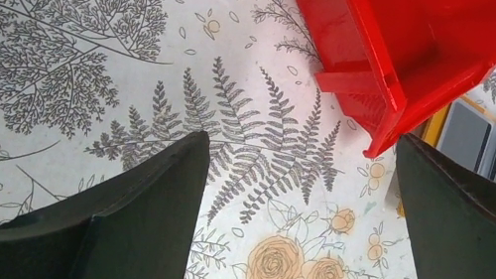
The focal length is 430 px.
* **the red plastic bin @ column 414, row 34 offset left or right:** right 0.081 m
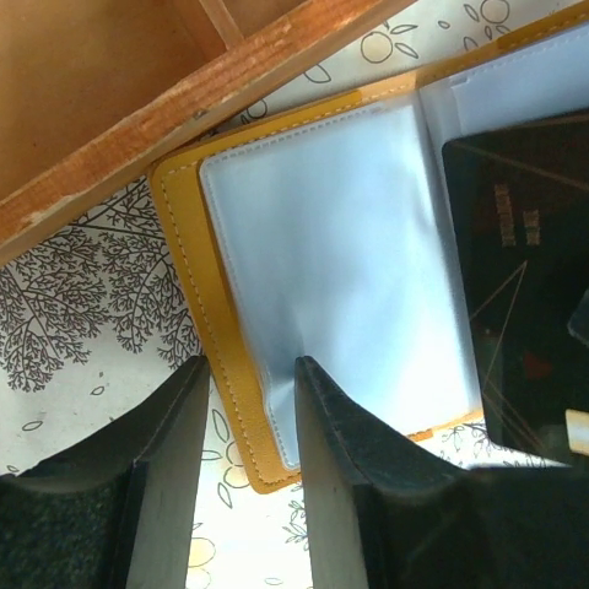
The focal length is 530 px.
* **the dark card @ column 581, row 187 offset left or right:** right 0.070 m
